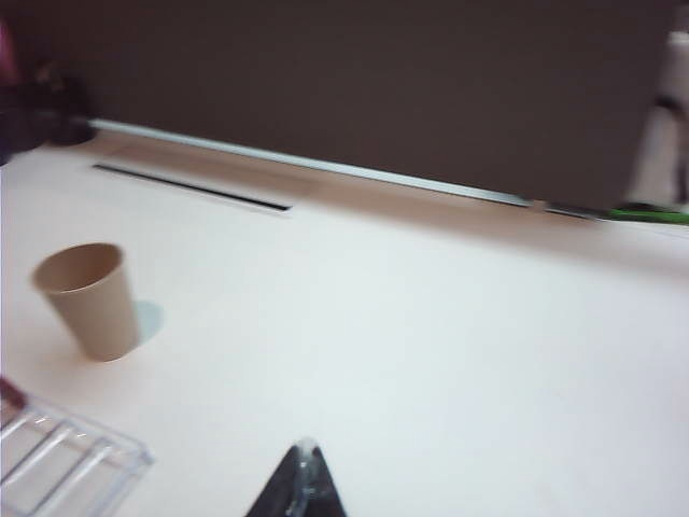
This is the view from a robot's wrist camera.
The TCP must translate sideways to align with the tan paper cup, by 218 millimeters left.
Along the camera's viewing axis, the tan paper cup is 433 millimeters out.
